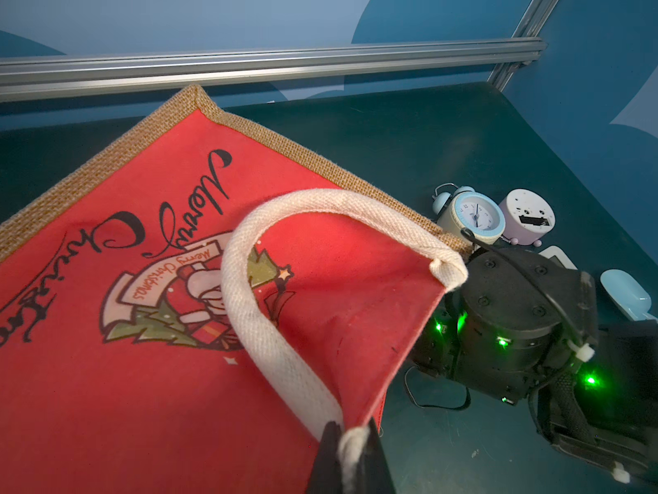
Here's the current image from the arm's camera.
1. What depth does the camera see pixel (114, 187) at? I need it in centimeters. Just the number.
21.5
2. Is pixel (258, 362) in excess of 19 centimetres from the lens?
No.
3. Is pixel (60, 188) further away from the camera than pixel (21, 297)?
Yes.
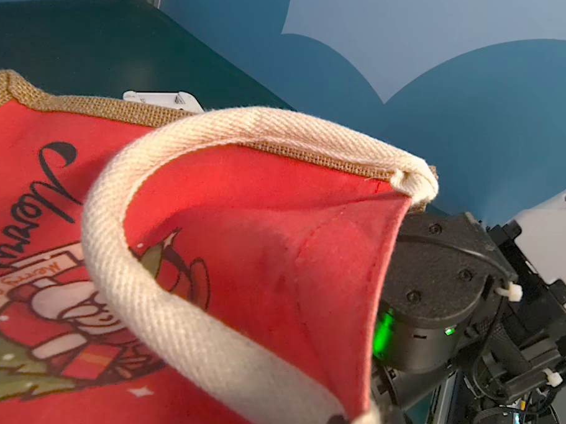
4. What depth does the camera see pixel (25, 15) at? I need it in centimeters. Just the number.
58.9
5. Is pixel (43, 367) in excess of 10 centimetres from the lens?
Yes.
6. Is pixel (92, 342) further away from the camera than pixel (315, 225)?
Yes.
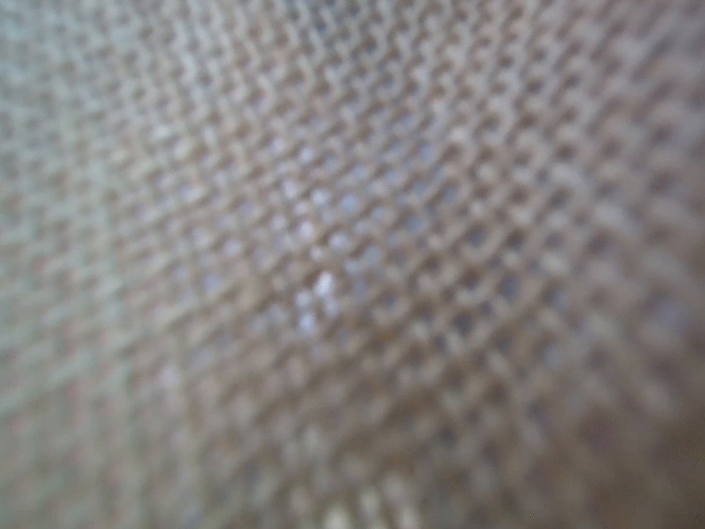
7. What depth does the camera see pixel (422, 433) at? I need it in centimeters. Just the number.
3.8
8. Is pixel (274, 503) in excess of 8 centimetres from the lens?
No.
